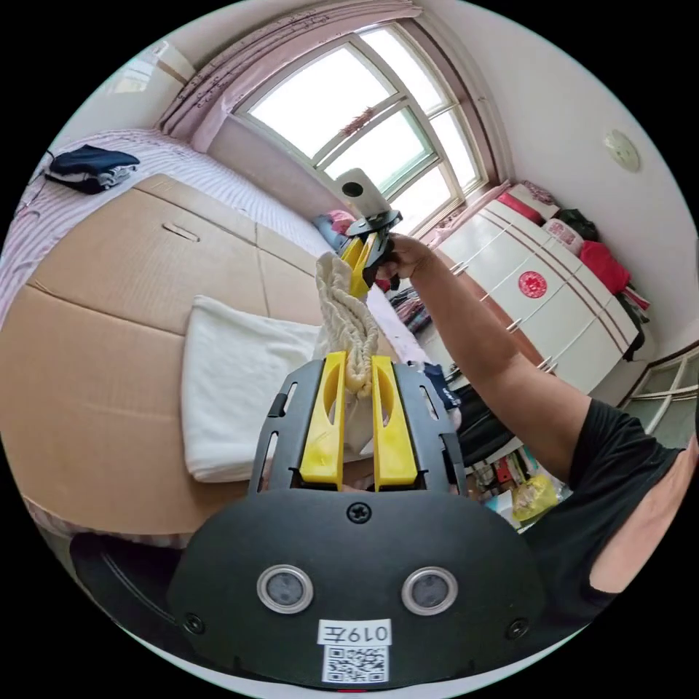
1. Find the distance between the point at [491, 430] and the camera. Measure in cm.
It's 209cm away.
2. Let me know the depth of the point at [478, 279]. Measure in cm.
It's 277cm away.
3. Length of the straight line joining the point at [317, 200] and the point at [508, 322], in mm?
approx 3140mm
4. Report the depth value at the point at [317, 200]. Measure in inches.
Depth: 88in.
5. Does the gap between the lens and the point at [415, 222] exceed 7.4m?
no
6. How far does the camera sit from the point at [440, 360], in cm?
286cm or so.
